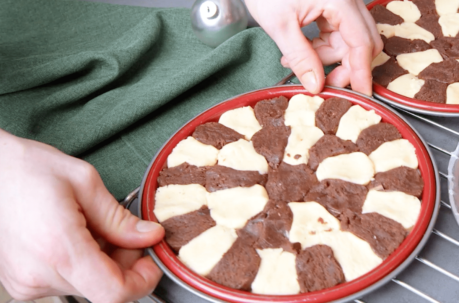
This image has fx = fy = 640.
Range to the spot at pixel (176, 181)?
56.0 centimeters
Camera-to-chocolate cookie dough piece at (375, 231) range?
49.8 centimeters
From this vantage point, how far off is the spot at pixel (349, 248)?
49.3 centimeters
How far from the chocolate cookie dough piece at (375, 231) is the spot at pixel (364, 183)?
5.2 centimeters
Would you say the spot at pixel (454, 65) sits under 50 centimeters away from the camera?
No
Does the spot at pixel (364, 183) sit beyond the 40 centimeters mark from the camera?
Yes
